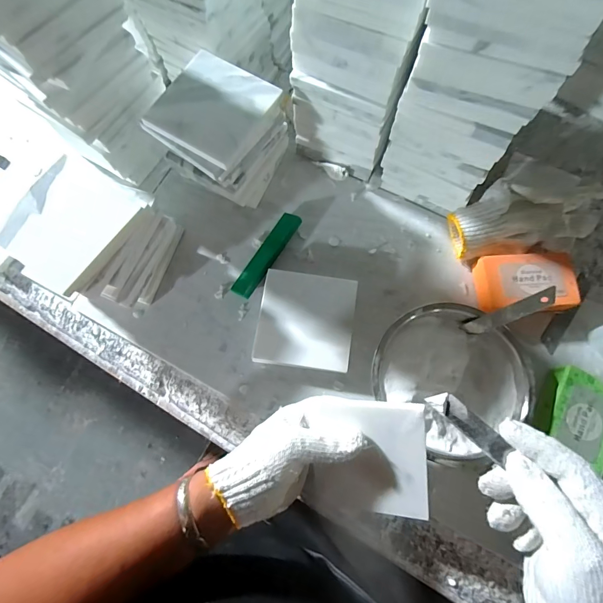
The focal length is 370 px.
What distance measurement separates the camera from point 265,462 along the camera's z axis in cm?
30.2

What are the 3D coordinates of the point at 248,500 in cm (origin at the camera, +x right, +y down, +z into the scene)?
(-4.3, 16.3, 29.9)

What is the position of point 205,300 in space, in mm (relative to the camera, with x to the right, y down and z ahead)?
(-110, -1, 422)

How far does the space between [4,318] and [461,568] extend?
1.46m

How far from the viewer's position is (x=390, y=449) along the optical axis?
12.31 inches

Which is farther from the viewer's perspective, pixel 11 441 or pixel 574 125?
pixel 11 441

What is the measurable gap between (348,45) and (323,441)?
1.085 feet

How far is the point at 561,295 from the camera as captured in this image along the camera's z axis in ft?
1.25

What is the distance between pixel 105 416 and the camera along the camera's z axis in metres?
1.16

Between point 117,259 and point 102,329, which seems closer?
point 117,259

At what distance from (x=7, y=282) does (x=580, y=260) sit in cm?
68.4

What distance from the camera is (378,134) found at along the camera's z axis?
374 mm

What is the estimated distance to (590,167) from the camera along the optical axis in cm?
45.8

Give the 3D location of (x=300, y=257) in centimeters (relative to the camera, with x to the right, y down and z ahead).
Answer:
(-0.1, -5.1, 42.7)

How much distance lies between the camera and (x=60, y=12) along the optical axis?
0.28m

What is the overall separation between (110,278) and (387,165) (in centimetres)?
31.2

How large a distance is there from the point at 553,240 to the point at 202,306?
1.316 feet

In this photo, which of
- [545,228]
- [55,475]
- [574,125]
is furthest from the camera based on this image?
[55,475]

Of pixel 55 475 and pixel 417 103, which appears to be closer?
pixel 417 103

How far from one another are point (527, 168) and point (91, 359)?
0.56 meters

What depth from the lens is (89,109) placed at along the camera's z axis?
0.34 m

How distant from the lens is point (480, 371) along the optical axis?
0.37 metres

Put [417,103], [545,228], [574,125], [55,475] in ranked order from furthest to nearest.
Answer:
[55,475], [574,125], [545,228], [417,103]
